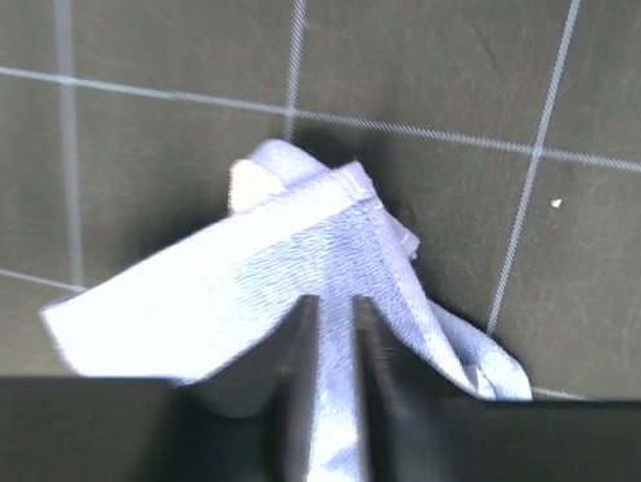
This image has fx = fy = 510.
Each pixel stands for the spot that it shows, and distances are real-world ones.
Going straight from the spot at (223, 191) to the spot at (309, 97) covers 6.0 centimeters.
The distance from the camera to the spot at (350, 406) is 18.4 centimeters.
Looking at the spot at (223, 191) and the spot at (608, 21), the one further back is the spot at (223, 191).
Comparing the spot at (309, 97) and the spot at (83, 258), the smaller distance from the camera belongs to the spot at (309, 97).
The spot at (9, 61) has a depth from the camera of 24.3 centimeters.
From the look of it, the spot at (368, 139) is 21.4 centimeters from the camera.
